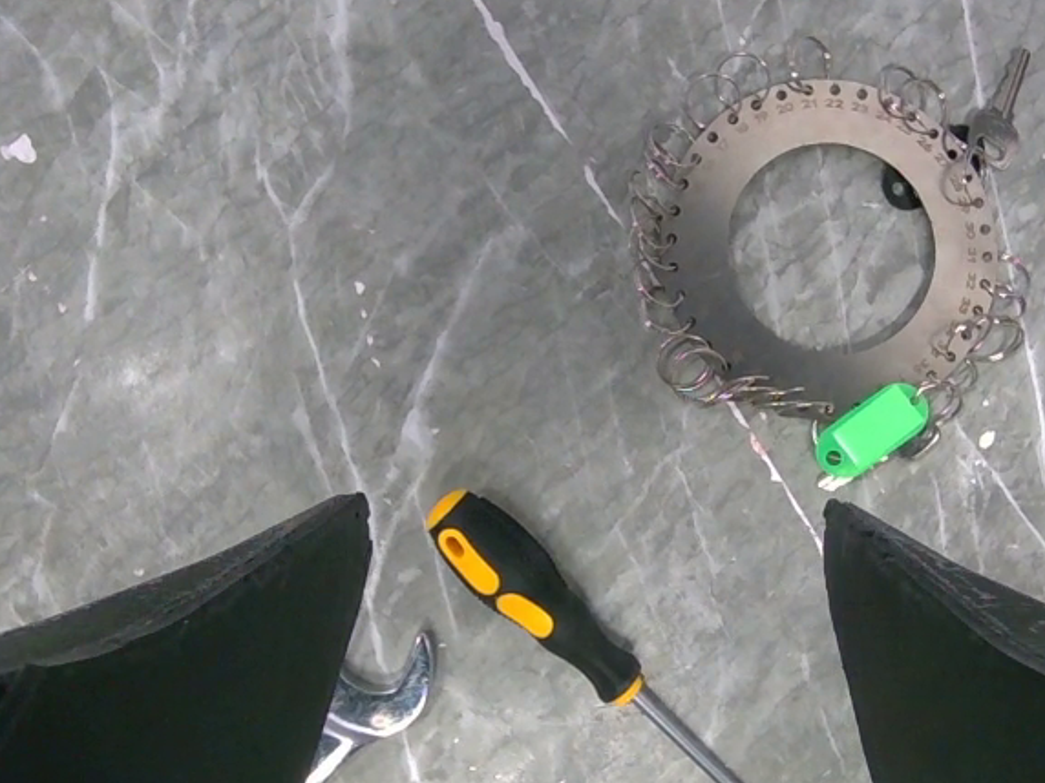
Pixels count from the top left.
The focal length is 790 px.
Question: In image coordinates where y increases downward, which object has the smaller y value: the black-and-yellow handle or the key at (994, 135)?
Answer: The key.

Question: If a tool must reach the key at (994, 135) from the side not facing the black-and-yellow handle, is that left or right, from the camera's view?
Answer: Right.

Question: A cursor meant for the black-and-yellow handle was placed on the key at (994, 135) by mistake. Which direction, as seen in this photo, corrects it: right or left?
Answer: Left.

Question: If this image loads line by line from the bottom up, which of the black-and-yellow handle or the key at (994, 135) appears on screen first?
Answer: The black-and-yellow handle.

